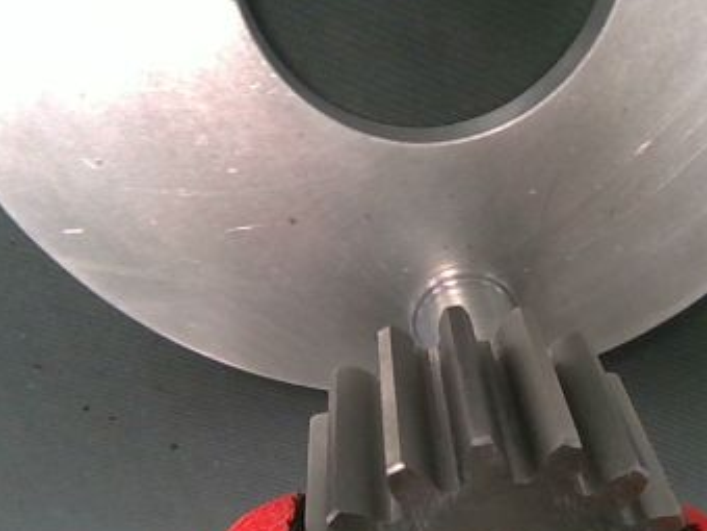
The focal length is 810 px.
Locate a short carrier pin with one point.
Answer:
(458, 292)

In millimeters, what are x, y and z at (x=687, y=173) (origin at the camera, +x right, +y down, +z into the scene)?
(48, -13, 115)

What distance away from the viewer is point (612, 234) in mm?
120

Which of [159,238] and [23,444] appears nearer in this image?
[159,238]

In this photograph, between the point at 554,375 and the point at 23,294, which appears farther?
the point at 23,294

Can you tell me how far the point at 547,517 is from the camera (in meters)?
0.078

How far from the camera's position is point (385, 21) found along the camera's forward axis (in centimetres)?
11.2

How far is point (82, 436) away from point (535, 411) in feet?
0.304

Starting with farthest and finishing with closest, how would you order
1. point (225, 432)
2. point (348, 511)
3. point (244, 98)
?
1. point (225, 432)
2. point (244, 98)
3. point (348, 511)

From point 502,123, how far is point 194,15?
4.3 centimetres

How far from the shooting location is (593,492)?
0.249 ft

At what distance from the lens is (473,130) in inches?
4.51

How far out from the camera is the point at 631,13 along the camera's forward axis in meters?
0.106

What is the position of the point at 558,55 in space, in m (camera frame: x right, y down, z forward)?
(0.029, -0.029, 0.114)

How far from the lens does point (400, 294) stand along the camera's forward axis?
123mm

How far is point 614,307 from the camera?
12.6cm

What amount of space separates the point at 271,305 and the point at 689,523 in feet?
0.219

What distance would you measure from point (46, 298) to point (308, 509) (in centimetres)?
6.5
